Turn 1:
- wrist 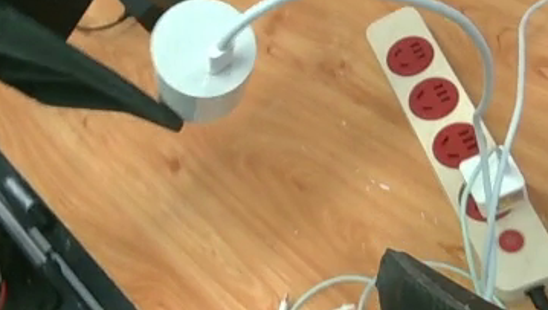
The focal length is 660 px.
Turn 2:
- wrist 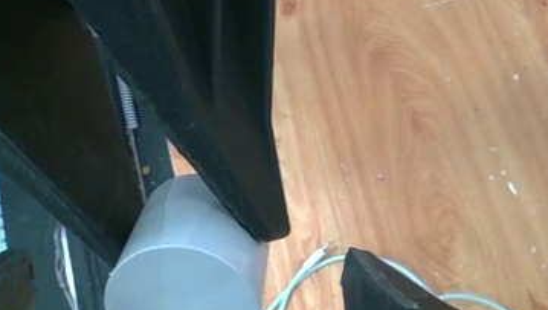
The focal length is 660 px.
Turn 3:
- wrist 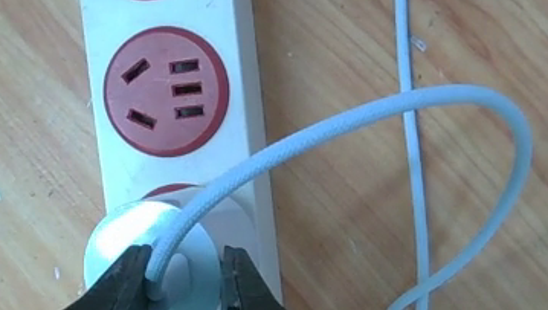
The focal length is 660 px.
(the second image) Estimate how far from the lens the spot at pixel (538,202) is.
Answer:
approx. 15.9 in
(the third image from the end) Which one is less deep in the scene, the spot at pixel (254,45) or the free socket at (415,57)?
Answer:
the spot at pixel (254,45)
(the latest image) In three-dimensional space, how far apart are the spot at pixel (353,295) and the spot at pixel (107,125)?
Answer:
approx. 3.7 in
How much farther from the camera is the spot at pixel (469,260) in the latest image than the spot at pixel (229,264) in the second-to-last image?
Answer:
2.9 in
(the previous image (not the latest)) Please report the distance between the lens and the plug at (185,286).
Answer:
approx. 5.4 in
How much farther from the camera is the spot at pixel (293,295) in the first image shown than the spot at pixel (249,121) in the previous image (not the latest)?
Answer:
14.4 in
